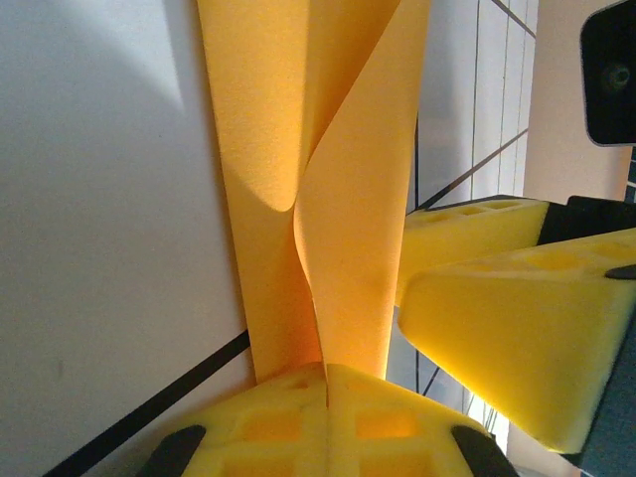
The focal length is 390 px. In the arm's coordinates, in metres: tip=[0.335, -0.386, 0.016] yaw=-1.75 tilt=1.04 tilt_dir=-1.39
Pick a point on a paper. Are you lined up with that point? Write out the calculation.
Paper: at (359, 200)
Spot straight below the gripper: (322, 383)
Offset right in the image ≈ 0.007 m
Offset up in the image ≈ 0.043 m
Image right, in the arm's axes = (cos(yaw), sin(yaw)) = (cos(-1.75), sin(-1.75)) = (-0.178, -0.984)
Image up, in the arm's axes = (-sin(yaw), cos(yaw)) = (0.984, -0.178)
Move = offset right * image right + offset up * image up = 0.007 * (-0.178, -0.984) + 0.043 * (0.984, -0.178) = (0.041, -0.015) m
Goal = tip + move = (0.335, -0.386) + (0.041, -0.015) = (0.376, -0.401) m
Length of the move = sqrt(0.041^2 + (-0.015)^2) = 0.044 m
Lined up (within 0.02 m)? 0.044 >= 0.02, so no
